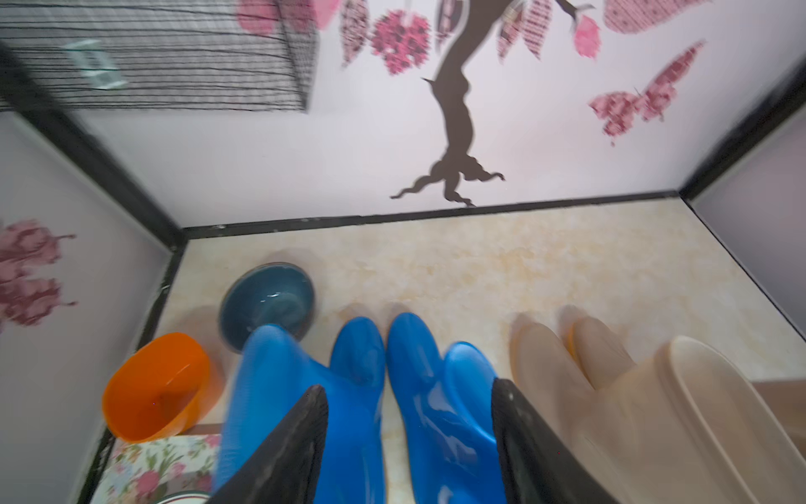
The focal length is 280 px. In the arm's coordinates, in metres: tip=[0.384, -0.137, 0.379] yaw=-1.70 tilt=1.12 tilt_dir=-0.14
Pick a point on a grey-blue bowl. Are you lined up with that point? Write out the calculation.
Grey-blue bowl: at (270, 296)
Going straight down, the gripper lands at: (398, 455)
Gap right in the image ≈ -0.223 m
Gap up in the image ≈ 0.204 m
Image right, in the arm's axes = (cos(yaw), sin(yaw)) = (cos(-1.70), sin(-1.70)) = (-0.129, -0.992)
Image up, in the arm's axes = (-sin(yaw), cos(yaw)) = (0.992, -0.129)
Move = gap right × image right + gap up × image up = -0.223 × (-0.129, -0.992) + 0.204 × (0.992, -0.129) = (0.231, 0.195) m
New position = tip + move = (0.384, -0.137) + (0.231, 0.195) = (0.615, 0.058) m
Distance to move = √(0.231² + 0.195²) = 0.302 m
Lined up (within 0.02 m)? 0.302 ≥ 0.02, so no
